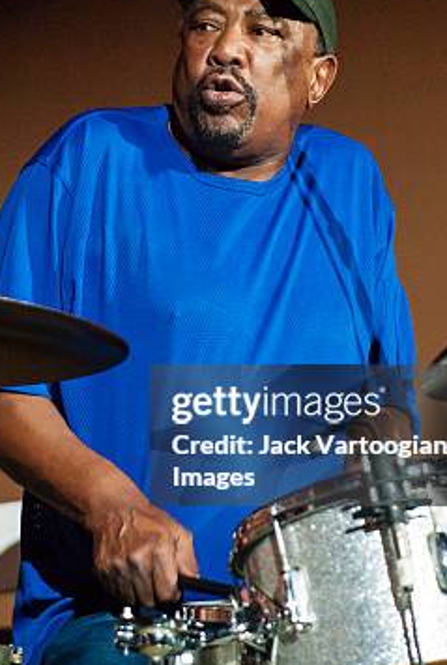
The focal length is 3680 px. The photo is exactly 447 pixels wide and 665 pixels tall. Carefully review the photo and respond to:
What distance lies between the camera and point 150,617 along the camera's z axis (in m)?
4.06

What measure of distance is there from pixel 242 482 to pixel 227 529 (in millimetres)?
136

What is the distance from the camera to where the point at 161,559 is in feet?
14.5

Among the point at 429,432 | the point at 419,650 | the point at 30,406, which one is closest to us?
the point at 419,650

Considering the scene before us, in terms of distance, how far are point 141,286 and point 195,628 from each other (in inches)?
61.6

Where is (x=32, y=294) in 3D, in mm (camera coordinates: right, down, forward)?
(-278, -56, 5353)

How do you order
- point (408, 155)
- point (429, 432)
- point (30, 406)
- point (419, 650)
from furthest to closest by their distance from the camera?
point (408, 155) → point (429, 432) → point (30, 406) → point (419, 650)

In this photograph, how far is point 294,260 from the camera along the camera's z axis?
5795 mm

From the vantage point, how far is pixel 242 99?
230 inches

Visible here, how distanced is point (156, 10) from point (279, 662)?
3525mm

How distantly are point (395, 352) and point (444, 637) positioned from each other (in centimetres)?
178

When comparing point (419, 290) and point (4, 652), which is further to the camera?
point (419, 290)

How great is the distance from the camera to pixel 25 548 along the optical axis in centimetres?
533

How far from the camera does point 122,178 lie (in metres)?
5.73

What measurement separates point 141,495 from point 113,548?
9.2 inches

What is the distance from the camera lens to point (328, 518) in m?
4.19

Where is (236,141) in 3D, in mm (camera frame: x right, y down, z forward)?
(21, -306, 5854)

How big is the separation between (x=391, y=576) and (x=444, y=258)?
3405mm

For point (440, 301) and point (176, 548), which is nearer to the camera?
point (176, 548)

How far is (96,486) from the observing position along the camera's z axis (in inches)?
187

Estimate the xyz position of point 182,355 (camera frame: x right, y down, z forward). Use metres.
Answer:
(-0.06, 0.04, 5.52)

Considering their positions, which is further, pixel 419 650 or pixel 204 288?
pixel 204 288

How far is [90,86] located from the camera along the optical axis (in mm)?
7472
